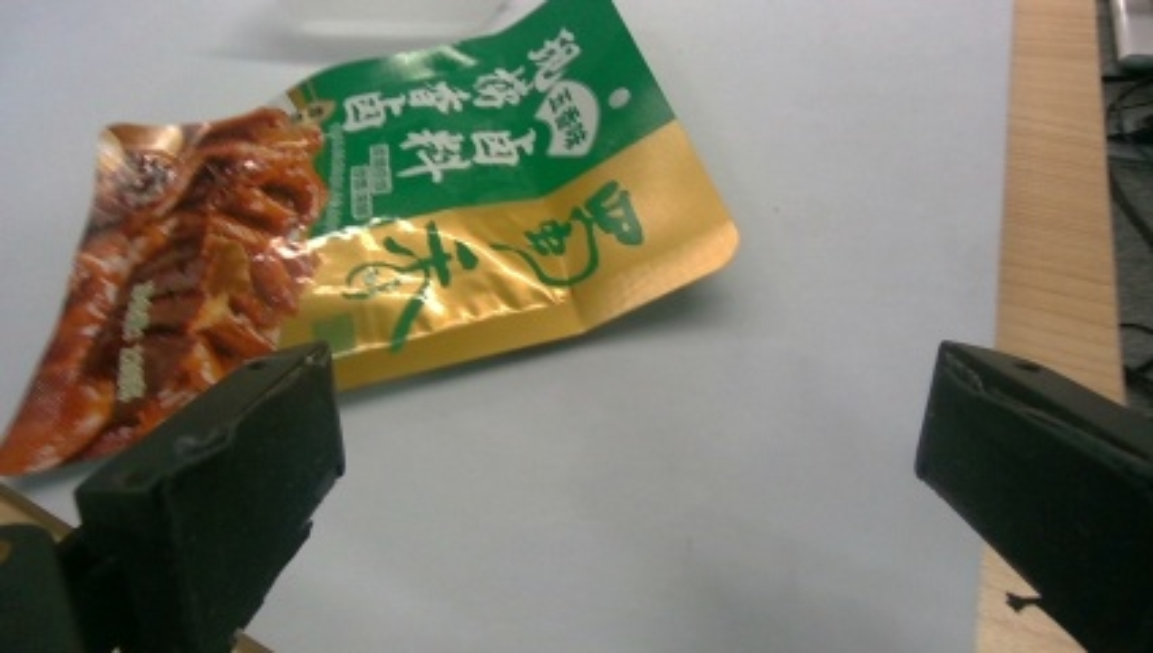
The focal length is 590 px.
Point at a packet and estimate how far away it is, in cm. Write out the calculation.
Position in the image: (458, 202)
Edge pixels: (62, 310), (685, 132)
Apparent size = √((685 − 62)² + (310 − 132)²) = 648 px
Actual size ≈ 23.0 cm
Depth = focal length × actual size / apparent size = 590 × 23.0 / 648 = 20.9 cm
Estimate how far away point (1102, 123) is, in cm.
23.4
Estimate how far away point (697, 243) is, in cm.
17.5
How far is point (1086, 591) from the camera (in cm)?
6.5
